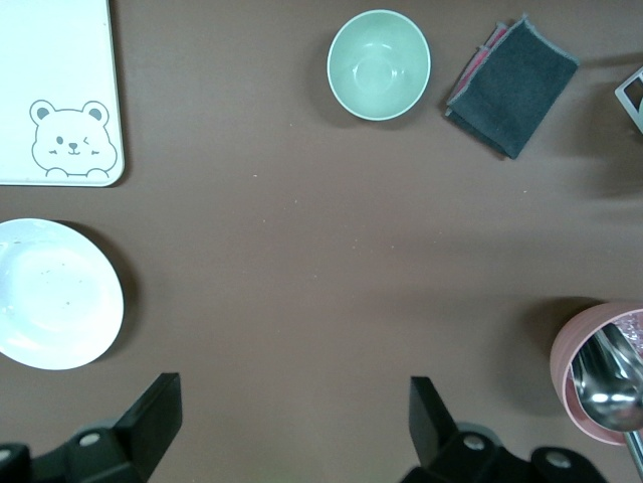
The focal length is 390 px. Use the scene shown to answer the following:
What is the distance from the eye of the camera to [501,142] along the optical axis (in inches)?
19.87

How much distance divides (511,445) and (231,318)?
49.5 cm

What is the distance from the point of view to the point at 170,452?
63.6cm

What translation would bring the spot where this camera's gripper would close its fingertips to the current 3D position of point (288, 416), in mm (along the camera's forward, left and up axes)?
(454, 45, -216)

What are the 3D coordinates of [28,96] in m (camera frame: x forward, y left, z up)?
(0.508, 0.389, 0.193)

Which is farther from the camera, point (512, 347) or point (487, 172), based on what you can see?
point (512, 347)

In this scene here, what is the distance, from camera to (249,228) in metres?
0.548

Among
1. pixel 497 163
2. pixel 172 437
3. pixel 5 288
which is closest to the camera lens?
pixel 172 437

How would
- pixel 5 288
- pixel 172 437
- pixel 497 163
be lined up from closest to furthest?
1. pixel 172 437
2. pixel 497 163
3. pixel 5 288

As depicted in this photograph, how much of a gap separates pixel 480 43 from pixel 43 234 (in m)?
0.640

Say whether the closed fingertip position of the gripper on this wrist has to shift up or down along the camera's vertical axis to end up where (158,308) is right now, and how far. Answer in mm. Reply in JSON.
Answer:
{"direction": "down", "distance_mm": 38}

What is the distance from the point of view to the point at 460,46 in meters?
0.492

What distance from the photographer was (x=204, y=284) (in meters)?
0.569

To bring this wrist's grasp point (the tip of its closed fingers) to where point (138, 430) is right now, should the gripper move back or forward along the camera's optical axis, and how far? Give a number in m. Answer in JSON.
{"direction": "back", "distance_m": 0.049}

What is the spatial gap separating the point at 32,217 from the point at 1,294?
12.6 centimetres

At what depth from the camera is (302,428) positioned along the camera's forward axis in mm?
623

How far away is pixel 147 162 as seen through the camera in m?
0.529

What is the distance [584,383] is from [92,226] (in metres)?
0.727

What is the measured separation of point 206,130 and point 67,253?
0.270 meters

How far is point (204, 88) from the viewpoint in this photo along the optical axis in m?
0.506

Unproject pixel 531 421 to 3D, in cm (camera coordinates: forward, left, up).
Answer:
(61.5, -33.2, -28.4)

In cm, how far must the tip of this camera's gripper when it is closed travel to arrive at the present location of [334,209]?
39.3

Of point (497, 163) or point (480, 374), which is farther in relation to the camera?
point (480, 374)

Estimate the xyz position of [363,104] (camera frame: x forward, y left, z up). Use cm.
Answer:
(49.7, -5.0, 17.8)

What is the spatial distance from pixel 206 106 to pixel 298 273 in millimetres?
259

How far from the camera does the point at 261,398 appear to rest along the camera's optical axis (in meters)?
0.611

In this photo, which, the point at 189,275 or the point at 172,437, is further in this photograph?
the point at 189,275
